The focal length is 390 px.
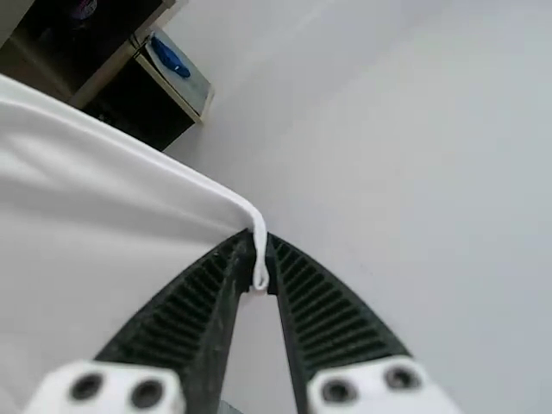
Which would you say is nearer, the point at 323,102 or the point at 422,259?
the point at 422,259

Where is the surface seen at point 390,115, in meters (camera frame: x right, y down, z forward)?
(0.233, -0.170, 0.769)

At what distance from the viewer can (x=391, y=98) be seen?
788 millimetres

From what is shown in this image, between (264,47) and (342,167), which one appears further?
(264,47)

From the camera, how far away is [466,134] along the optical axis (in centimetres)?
66.6

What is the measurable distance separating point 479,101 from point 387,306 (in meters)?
0.39

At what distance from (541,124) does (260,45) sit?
2.427 ft

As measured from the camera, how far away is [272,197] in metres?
0.83

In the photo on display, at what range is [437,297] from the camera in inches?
21.91

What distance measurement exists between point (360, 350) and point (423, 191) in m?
0.61

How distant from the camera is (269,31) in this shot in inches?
43.49

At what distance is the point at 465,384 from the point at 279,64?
2.696 ft

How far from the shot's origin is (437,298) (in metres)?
0.56

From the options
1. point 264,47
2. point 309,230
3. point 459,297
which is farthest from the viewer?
point 264,47

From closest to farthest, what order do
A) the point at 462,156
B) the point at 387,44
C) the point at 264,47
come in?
the point at 462,156 → the point at 387,44 → the point at 264,47

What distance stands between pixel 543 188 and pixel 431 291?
215mm

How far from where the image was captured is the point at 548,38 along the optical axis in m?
0.67

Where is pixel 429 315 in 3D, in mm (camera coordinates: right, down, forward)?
(221, 159, 551)

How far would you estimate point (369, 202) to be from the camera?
69.6 centimetres

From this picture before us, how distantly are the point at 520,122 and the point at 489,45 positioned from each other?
0.20m

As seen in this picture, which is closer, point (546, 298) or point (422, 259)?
point (546, 298)

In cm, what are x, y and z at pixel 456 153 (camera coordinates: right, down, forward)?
(31.0, -8.1, 65.7)

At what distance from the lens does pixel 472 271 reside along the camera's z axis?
21.69 inches
